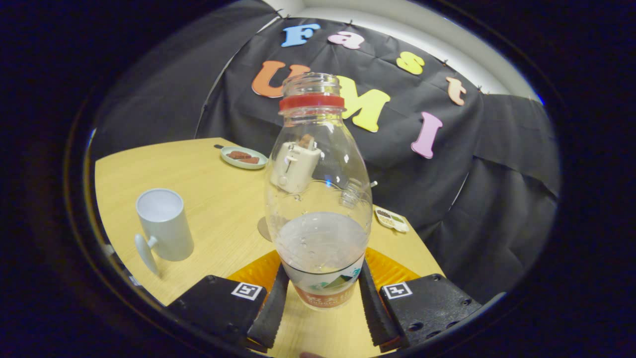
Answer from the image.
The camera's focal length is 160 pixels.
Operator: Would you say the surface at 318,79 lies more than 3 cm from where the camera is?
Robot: yep
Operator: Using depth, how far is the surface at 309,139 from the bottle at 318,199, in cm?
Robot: ~3.2 cm
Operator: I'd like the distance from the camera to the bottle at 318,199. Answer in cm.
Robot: ~7.4 cm
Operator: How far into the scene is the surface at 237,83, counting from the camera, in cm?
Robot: ~74.2 cm
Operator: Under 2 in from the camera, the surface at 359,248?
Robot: nope
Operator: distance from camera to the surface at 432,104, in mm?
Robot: ~685 mm
